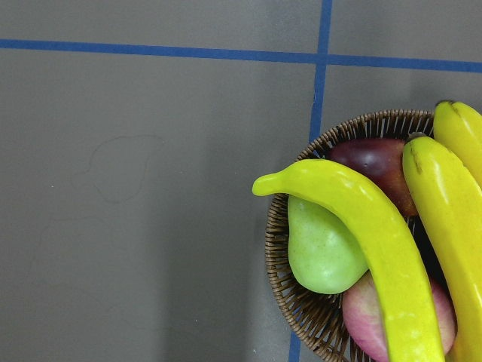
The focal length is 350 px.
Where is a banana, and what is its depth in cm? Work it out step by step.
Location: (325, 182)
Endpoints: (294, 163), (440, 342)
Size in pixels = sqrt((440 - 294)**2 + (342 - 163)**2) = 231 px
Physical size ~ 15.5 cm
Distance = focal length * physical size / size in pixels = 350 * 15.5 / 231 = 23.5 cm
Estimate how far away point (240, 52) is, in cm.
35.7
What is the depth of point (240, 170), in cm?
35.2
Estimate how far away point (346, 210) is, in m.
0.248
